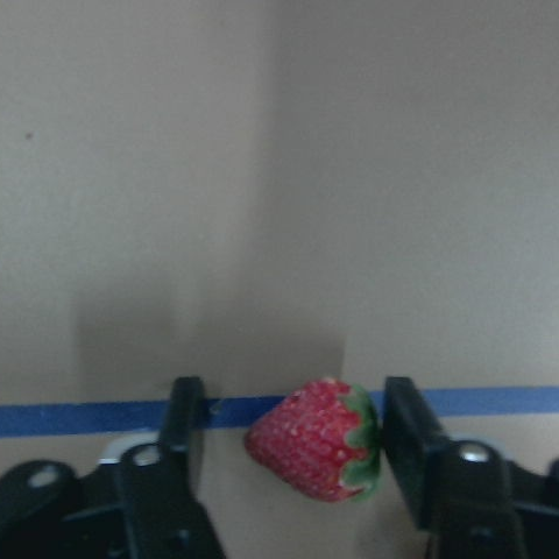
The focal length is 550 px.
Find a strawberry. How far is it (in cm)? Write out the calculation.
Pixel: (318, 439)
Opposite edges: (280, 404), (378, 473)
Size in the image = √((378 − 280)² + (473 − 404)²) = 120 px
Physical size ≈ 3.0 cm
Distance from the camera = focal length × physical size ÷ size in the image = 550 × 3.0 ÷ 120 = 13.8 cm
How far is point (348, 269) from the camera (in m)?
0.149
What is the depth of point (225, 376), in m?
0.152
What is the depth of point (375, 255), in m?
0.149
